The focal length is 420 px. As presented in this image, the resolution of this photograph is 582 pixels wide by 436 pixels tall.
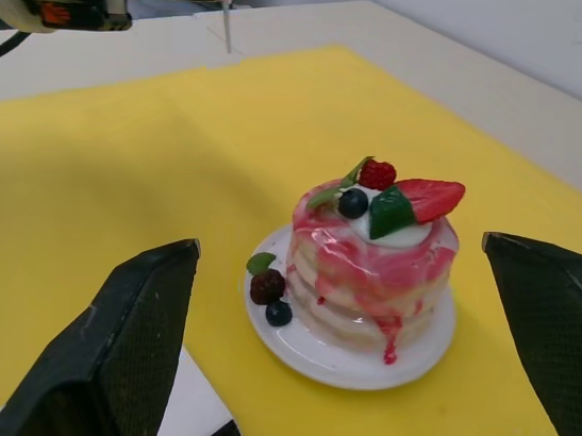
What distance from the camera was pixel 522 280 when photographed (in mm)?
83

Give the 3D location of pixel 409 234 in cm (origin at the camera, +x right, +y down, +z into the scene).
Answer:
(5.4, 0.8, 18.7)

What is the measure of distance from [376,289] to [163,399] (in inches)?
4.68

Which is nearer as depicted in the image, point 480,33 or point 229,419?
point 229,419

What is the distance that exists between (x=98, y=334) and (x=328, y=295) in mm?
139

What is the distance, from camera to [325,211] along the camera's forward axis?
200 millimetres

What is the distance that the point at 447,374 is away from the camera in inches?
8.66

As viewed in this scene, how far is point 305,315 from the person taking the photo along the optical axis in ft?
0.69

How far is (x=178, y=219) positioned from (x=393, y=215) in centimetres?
16.0

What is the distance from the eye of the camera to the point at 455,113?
0.49 metres

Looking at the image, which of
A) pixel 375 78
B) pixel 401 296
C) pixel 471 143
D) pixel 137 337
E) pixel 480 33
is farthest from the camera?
pixel 480 33

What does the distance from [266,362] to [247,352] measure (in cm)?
1.1

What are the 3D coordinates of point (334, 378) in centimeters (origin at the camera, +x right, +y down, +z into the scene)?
(2.1, 7.7, 20.0)

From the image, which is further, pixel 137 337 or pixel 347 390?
pixel 347 390

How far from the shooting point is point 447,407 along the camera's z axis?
20.6 centimetres

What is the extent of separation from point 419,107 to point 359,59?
0.440 ft

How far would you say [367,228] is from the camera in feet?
0.62

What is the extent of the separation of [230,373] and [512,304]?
6.14 inches

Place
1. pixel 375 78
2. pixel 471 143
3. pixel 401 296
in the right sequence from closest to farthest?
pixel 401 296 → pixel 471 143 → pixel 375 78

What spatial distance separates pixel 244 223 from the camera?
29.0 cm

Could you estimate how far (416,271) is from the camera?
18.1 centimetres

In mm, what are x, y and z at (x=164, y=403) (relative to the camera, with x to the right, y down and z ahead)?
(-24, 35, 79)
